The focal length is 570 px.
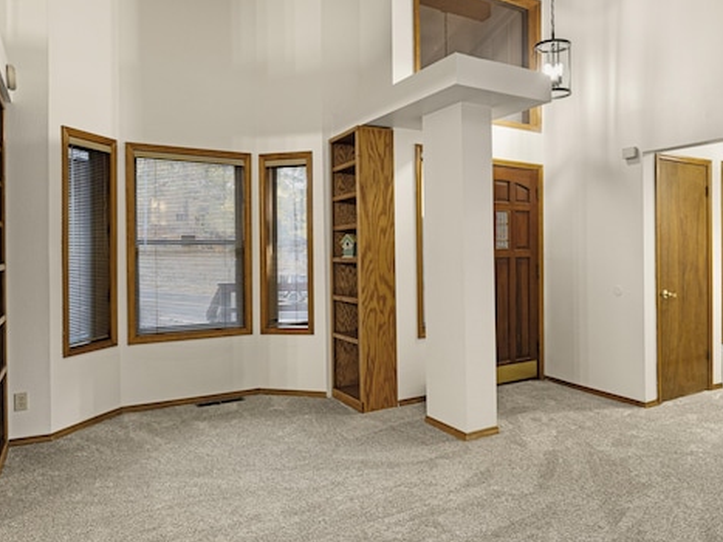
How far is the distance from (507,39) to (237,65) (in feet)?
8.36

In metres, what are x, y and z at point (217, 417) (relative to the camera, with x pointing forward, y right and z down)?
(4.59, -1.13, 1.16)

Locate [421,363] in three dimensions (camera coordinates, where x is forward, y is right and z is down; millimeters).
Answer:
(4843, 528, 796)

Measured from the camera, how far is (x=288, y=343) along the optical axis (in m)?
5.20

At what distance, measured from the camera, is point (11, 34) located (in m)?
4.07

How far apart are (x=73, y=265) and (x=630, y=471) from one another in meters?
4.15

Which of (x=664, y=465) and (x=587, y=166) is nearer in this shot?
(x=664, y=465)

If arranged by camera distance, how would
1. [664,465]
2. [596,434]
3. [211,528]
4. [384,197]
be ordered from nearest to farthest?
[211,528], [664,465], [596,434], [384,197]

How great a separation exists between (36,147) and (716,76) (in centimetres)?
483

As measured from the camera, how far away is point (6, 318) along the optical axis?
4037 millimetres

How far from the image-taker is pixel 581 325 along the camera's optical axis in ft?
16.7

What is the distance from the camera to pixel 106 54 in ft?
15.0

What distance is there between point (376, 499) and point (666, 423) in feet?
8.03

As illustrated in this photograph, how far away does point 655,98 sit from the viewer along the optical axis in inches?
171

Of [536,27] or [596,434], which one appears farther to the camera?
[536,27]

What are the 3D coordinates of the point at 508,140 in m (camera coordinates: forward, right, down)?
(5.24, 1.39, -1.23)

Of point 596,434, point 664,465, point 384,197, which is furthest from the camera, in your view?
point 384,197

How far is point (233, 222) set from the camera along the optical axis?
5236mm

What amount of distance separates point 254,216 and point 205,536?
306 cm

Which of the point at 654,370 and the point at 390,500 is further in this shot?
the point at 654,370

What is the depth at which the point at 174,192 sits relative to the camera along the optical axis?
5.02 meters

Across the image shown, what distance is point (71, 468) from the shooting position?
3609 millimetres

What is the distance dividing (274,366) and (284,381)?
0.54 ft
